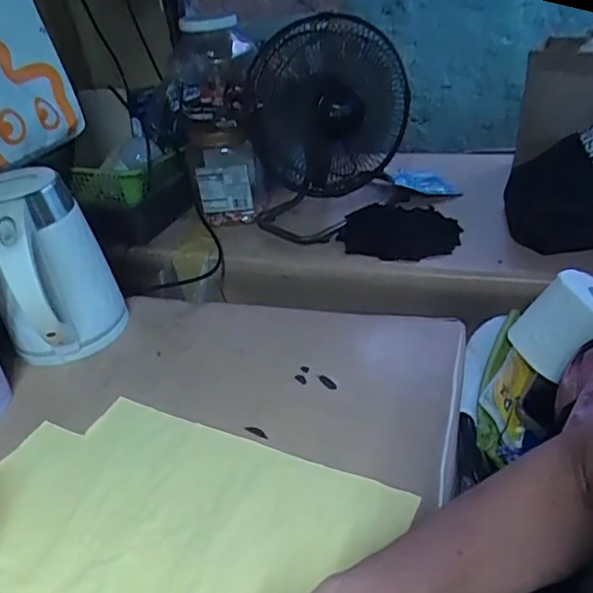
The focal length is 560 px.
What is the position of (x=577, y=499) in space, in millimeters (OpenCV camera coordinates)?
(183, 132, 364)

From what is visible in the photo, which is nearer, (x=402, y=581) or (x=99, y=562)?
(x=402, y=581)

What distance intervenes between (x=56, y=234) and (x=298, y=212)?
18.60 inches

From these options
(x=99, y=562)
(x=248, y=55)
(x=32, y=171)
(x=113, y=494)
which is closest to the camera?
(x=99, y=562)

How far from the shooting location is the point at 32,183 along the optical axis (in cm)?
66.2

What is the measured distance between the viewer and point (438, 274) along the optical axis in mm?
836

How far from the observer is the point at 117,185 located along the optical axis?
0.97 m

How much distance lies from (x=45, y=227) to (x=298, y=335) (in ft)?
1.09

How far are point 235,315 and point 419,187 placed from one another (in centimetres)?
50.2

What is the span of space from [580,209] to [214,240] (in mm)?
584

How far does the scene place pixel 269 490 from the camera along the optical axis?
0.50 m

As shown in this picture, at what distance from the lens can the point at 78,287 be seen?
678 mm

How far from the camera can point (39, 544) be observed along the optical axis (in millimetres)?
483

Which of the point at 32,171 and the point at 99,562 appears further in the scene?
the point at 32,171

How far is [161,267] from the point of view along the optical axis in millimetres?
1000

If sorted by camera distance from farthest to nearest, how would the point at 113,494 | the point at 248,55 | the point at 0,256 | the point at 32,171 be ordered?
the point at 248,55 → the point at 32,171 → the point at 0,256 → the point at 113,494

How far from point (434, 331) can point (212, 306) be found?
302 mm

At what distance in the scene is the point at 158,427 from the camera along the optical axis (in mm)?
586

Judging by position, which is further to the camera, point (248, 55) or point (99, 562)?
point (248, 55)

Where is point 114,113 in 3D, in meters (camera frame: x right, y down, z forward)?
(-0.355, -0.356, 1.089)

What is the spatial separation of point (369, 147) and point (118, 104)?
48.5cm

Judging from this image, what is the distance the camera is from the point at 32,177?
673 mm

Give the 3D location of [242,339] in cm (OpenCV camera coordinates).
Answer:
(-7.3, 5.8, 74.9)
